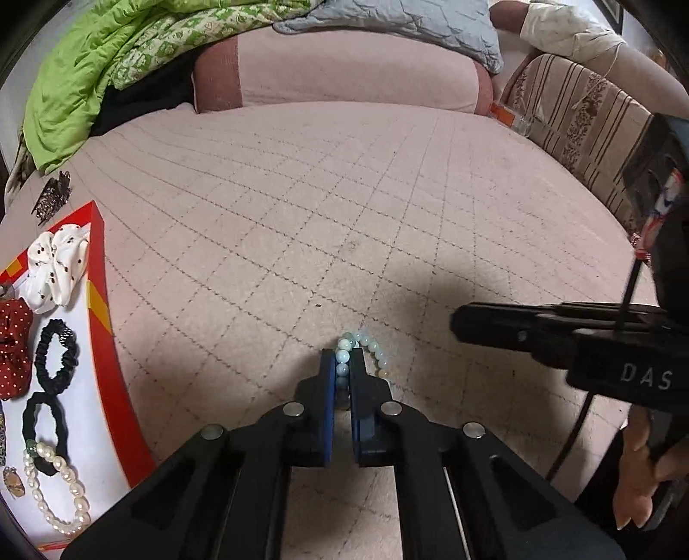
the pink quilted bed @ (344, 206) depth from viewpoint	9 inches
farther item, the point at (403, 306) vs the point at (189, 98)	The point at (189, 98)
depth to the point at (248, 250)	7 inches
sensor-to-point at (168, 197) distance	8 inches
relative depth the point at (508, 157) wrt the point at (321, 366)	11 inches
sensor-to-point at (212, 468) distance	2 inches
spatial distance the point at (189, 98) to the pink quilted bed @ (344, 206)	21 inches
